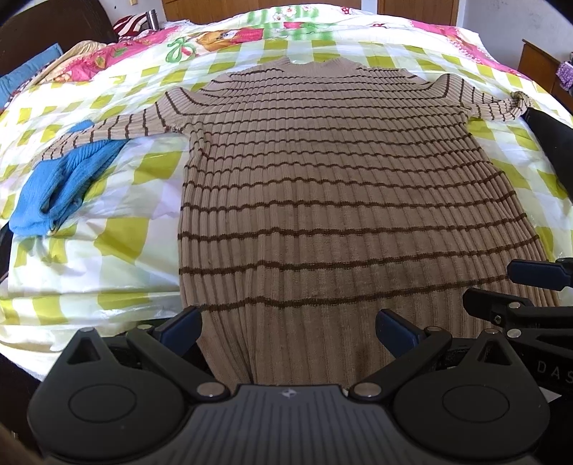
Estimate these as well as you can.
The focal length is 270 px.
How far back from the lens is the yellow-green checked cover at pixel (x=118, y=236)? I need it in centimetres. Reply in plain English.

In this image, the depth of the yellow-green checked cover at pixel (x=118, y=236) is roughly 21.6 cm.

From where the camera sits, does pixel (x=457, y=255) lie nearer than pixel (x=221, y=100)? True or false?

True

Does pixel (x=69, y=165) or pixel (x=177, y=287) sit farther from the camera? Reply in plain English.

Given pixel (x=69, y=165) and pixel (x=177, y=287), the farther one from the lens is pixel (x=69, y=165).

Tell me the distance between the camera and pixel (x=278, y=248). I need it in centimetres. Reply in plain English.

The distance from the camera to pixel (x=278, y=248) comes out to 19.7 cm.

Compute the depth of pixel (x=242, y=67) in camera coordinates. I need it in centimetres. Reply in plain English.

The distance between the lens and pixel (x=242, y=67) is 42.2 cm.

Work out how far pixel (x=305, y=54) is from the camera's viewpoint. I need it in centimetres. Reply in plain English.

The camera sees pixel (x=305, y=54) at a depth of 45.0 cm.

